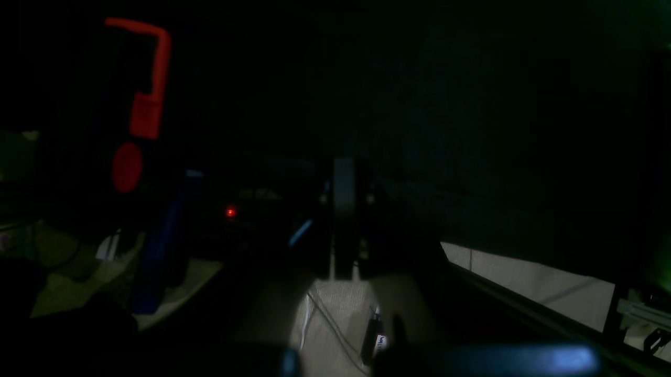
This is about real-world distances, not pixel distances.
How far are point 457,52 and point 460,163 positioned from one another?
0.221ft

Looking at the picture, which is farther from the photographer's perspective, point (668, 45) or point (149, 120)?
point (668, 45)

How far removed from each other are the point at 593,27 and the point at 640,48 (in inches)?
1.57

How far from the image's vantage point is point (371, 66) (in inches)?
6.50

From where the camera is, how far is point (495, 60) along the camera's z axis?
0.175 m

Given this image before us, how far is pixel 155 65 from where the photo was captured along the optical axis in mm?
139

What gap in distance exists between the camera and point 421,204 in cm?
17.0

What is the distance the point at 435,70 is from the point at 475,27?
1.50 inches

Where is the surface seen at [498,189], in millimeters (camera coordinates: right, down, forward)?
(97, -1, 176)

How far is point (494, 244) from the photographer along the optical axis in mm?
176

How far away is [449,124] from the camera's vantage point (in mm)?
172

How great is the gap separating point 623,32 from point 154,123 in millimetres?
296

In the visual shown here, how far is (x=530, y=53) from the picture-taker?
179 millimetres

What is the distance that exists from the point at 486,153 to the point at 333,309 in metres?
0.802

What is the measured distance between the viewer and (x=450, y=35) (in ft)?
0.564

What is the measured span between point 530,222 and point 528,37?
117 millimetres

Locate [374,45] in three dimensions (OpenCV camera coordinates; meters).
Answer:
(0.019, -0.085, 0.165)

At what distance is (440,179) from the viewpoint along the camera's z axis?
17.1 centimetres

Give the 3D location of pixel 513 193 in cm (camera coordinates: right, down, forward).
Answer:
(10.8, 0.1, 17.7)
